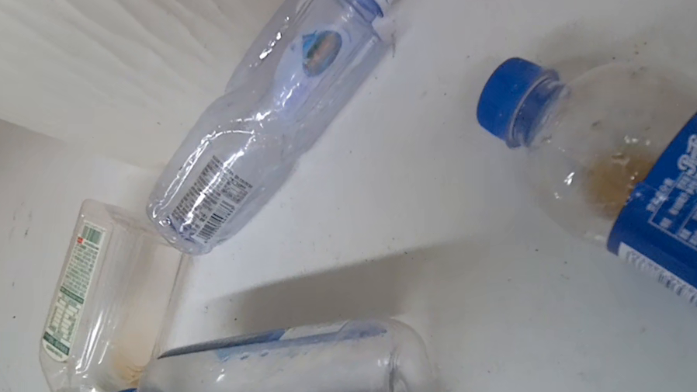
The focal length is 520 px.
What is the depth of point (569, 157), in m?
0.182
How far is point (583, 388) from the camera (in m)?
0.209
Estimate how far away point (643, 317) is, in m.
0.203
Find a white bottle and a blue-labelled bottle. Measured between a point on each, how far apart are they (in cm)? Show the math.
White bottle: pixel (112, 295), depth ≈ 30.4 cm
Blue-labelled bottle: pixel (309, 62), depth ≈ 27.0 cm
Offset in the image plane ≈ 16.2 cm
Depth offset = 30.4 − 27.0 = 3.4 cm
Distance = √(offset in the image plane² + depth offset²) = √(16.2² + 3.4²) = 16.6 cm
